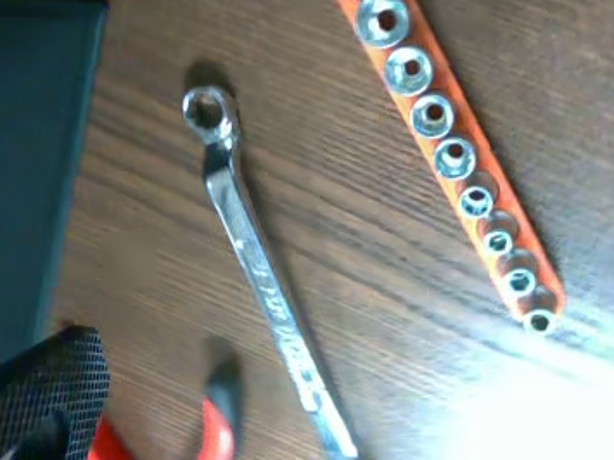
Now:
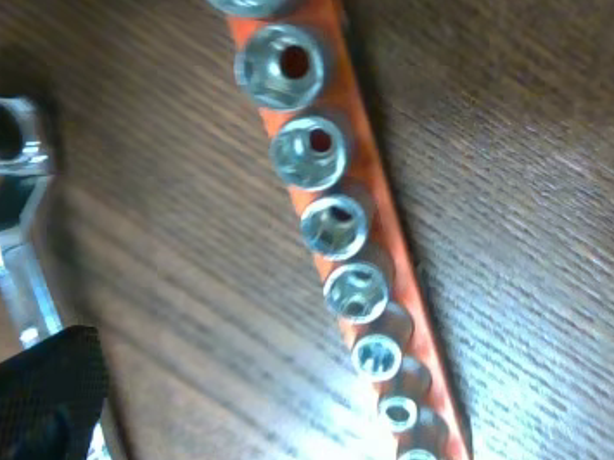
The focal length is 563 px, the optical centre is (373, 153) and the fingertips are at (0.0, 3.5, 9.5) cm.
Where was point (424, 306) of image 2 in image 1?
[504, 177]
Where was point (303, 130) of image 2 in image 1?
[400, 63]
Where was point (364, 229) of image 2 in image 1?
[451, 118]
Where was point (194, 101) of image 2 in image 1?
[323, 69]
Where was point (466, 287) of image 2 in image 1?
[532, 161]
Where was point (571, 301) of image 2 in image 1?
[610, 156]
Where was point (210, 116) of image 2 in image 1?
[335, 76]
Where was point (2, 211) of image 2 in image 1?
[215, 163]
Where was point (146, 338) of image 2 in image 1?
[315, 247]
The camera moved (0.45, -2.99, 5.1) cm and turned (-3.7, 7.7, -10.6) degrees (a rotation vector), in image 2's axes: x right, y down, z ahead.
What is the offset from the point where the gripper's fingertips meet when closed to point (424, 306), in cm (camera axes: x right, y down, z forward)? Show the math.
In image 1: (504, 177)
Lens distortion: small
Corrected for the turn = (504, 177) rotated by (3.7, -7.7, 10.6) degrees = (423, 157)
Disparity in y = 157 - 306 = -149 px
Pixels from centre = 157 - 153 = 4 px
Depth = (focal length * move down - pixels from centre * move ahead) / disparity = (563 * (-2.99) - 4 * 5.1) / (-149) = (-1683.37 - 20.4) / (-149) = -1703.77 / (-149) = 11.4 cm
Right of the camera = (x - centre x) * depth / focal length = (424 - 373) * 11.4 / 563 = 1.0 cm
Down from the camera = (y - centre y) * depth / focal length = (306 - 153) * 11.4 / 563 = 3.1 cm
From the fingertips = (right, down, depth) - fingertips = (1.0, 3.1, 11.4) - (0.0, 3.5, 9.5) = (1.0, -0.4, 1.9) cm
Is that point where the fingertips would close? no
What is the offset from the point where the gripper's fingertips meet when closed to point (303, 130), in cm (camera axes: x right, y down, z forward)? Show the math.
In image 1: (400, 63)
Lens distortion: small
Corrected for the turn = (400, 63) rotated by (3.7, -7.7, 10.6) degrees = (344, 25)
Disparity in y = 25 - 130 = -105 px
Pixels from centre = 25 - 153 = -128 px
Depth = (focal length * move down - pixels from centre * move ahead) / disparity = (563 * (-2.99) - (-128) * 5.1) / (-105) = (-1683.37 - (-652.8)) / (-105) = -1030.57 / (-105) = 9.8 cm
Right of the camera = (x - centre x) * depth / focal length = (303 - 373) * 9.8 / 563 = -1.2 cm
Down from the camera = (y - centre y) * depth / focal length = (130 - 153) * 9.8 / 563 = -0.4 cm
From the fingertips = (right, down, depth) - fingertips = (-1.2, -0.4, 9.8) - (0.0, 3.5, 9.5) = (-1.2, -3.9, 0.3) cm
Is that point where the fingertips would close? no
